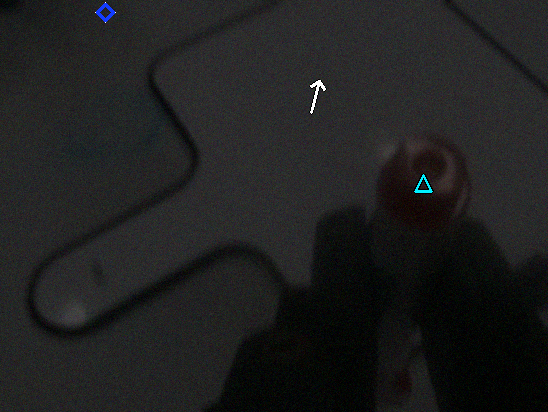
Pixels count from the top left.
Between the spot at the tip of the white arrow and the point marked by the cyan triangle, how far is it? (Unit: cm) 22.5 cm
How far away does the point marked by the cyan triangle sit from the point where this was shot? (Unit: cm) 7.7 cm
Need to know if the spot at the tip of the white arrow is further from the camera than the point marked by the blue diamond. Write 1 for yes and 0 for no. 0
